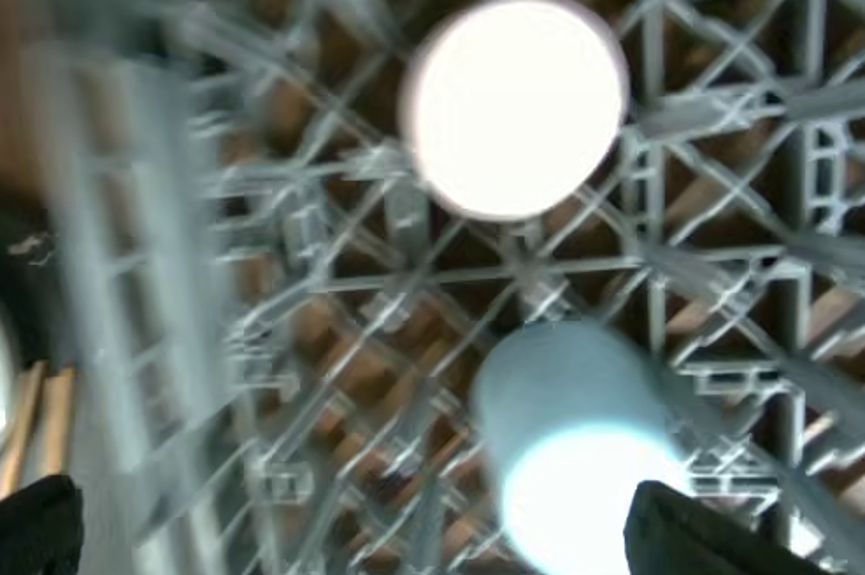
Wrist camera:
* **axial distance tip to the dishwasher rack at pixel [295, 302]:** 19.0 cm
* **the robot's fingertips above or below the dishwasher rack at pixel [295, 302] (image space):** below
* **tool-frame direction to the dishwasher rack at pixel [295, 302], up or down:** down
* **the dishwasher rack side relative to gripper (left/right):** left
